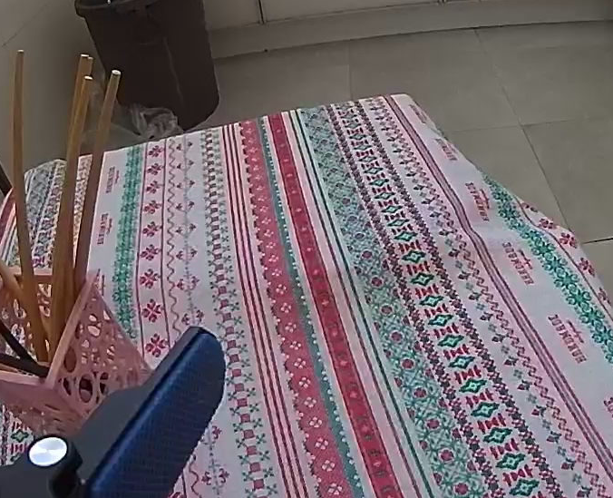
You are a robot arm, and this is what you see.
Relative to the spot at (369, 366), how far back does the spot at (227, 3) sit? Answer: approximately 80.2 cm
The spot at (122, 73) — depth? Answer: approximately 97.8 cm
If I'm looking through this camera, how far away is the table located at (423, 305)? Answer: approximately 36.8 cm
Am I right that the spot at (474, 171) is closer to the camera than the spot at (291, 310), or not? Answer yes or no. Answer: no
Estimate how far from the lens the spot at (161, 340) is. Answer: approximately 39.0 cm
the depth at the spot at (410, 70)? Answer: approximately 110.1 cm
